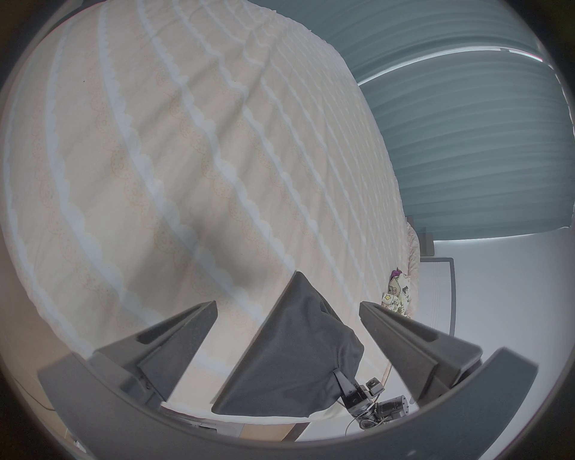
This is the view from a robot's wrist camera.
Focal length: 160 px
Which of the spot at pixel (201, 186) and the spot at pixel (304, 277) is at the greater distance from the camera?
The spot at pixel (304, 277).
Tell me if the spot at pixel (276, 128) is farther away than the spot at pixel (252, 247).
Yep.
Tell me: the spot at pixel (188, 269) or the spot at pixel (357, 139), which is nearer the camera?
The spot at pixel (188, 269).
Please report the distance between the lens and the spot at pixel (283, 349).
17.1 cm.
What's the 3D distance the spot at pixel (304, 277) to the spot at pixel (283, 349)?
10.5 cm.
